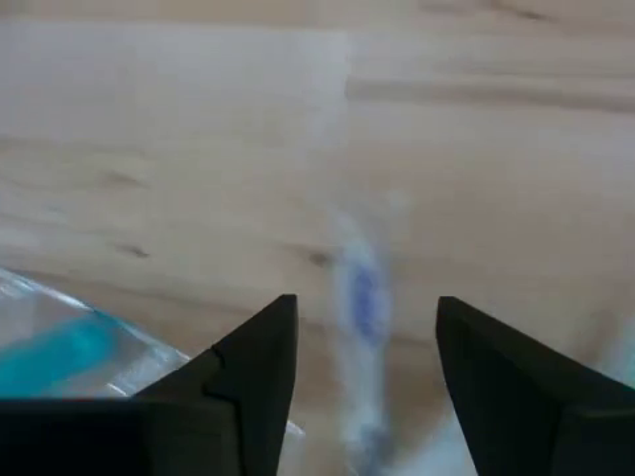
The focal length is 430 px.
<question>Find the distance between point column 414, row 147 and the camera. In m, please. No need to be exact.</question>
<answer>I'd say 0.13 m.</answer>
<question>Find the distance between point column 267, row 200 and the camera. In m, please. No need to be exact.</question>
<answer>I'd say 0.15 m.</answer>
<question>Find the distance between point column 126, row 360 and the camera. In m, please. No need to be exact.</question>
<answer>I'd say 0.17 m.</answer>
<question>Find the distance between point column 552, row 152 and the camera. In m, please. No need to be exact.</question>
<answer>I'd say 0.12 m.</answer>
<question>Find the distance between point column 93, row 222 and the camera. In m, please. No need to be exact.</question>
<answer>I'd say 0.17 m.</answer>
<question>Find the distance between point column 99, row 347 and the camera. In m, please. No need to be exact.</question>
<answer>I'd say 0.17 m.</answer>
